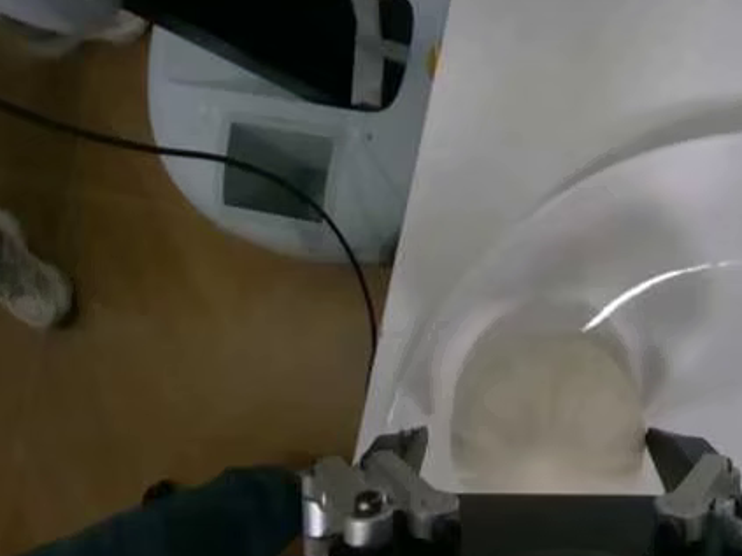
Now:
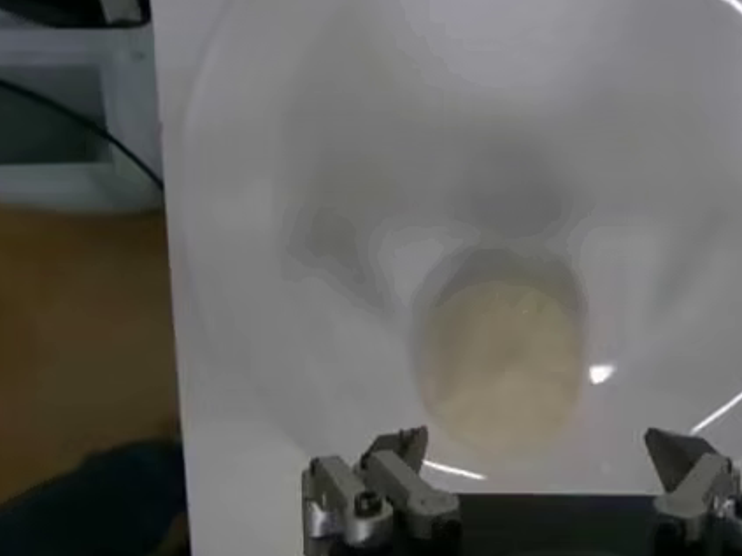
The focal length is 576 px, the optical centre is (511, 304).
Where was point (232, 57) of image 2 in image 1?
[471, 303]
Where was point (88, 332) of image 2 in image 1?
[257, 351]
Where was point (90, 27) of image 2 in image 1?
[336, 106]
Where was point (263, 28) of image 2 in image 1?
[510, 279]
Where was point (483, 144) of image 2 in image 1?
[711, 440]
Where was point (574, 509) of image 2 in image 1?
on the gripper
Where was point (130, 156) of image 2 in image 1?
[336, 223]
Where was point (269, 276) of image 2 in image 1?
hidden
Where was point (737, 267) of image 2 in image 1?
out of view
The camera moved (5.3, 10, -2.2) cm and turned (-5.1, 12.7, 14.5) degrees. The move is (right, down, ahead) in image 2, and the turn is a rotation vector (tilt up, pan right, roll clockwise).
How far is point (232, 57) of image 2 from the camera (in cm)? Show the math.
Same point in image 1: (471, 303)
Lens distortion: small
Corrected for the turn = (471, 303) rotated by (5.1, -12.7, -14.5) degrees = (334, 278)
Shift in y = 278 - 57 = 221 px
Pixels from centre = 278 - 304 = -26 px
Depth = (focal length · move down - pixels from centre · move ahead) / shift = (576 · 10 - (-26) · (-2.2)) / 221 = (5760 - 57.2) / 221 = 5702.8 / 221 = 25.8 cm
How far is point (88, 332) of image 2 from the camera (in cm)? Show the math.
Same point in image 1: (257, 351)
Lens distortion: small
Corrected for the turn = (257, 351) rotated by (5.1, -12.7, -14.5) degrees = (107, 390)
Shift in y = 390 - 332 = 58 px
Pixels from centre = 390 - 304 = 86 px
Depth = (focal length · move down - pixels from centre · move ahead) / shift = (576 · 10 - 86 · (-2.2)) / 58 = (5760 - (-189.2)) / 58 = 5949.2 / 58 = 102.6 cm
